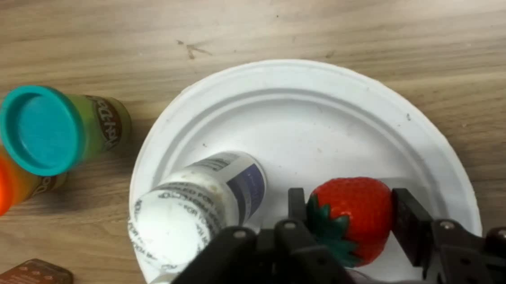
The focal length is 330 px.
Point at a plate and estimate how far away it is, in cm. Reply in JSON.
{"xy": [300, 112], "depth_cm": 19.9}
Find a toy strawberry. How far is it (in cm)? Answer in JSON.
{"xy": [350, 221], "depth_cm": 15.0}
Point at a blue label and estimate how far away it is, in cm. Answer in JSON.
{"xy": [246, 185], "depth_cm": 18.2}
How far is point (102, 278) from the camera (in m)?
0.266
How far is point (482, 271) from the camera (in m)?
0.093
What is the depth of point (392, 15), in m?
0.184
